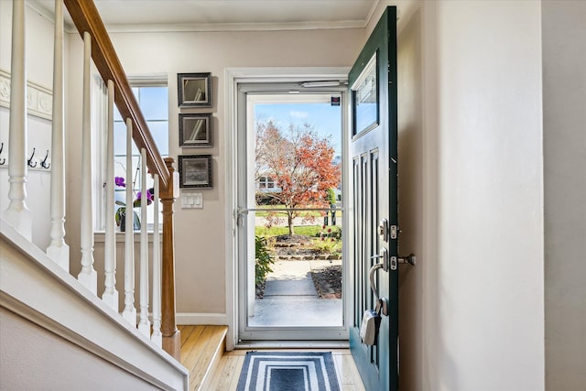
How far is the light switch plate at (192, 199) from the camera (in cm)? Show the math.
Endpoints: (181, 200), (203, 200)
Real span ≈ 16.9 cm
Span in the image = 203 - 181 = 22 px
Focal length ≈ 370 px
Distance = focal length × real span / span in the image = 370 × 16.9 / 22 = 284.2 cm
